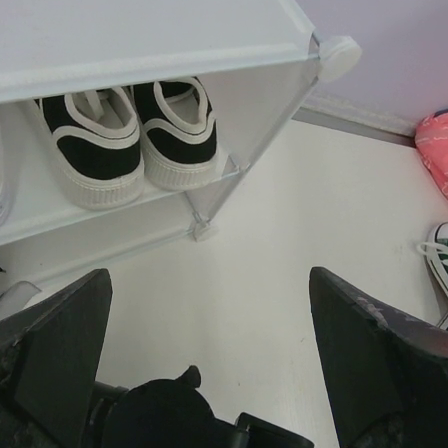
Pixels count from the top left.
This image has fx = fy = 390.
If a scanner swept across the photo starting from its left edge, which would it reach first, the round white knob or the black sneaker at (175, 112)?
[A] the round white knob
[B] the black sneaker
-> [B] the black sneaker
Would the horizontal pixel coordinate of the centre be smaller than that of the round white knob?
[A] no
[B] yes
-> [B] yes
